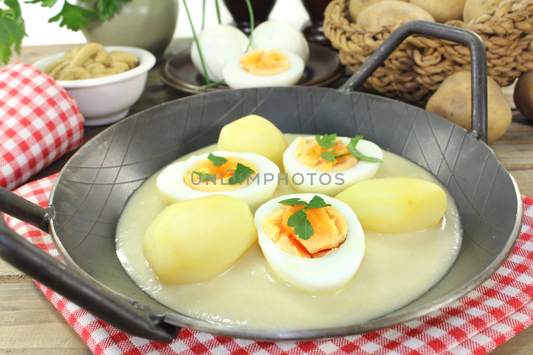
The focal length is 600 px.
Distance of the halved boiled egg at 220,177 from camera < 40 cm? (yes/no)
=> yes
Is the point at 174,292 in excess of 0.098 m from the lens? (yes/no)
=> yes
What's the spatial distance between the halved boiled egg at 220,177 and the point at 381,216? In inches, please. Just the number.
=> 2.9
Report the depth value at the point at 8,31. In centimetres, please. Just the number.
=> 34.8
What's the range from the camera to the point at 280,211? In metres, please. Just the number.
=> 0.246
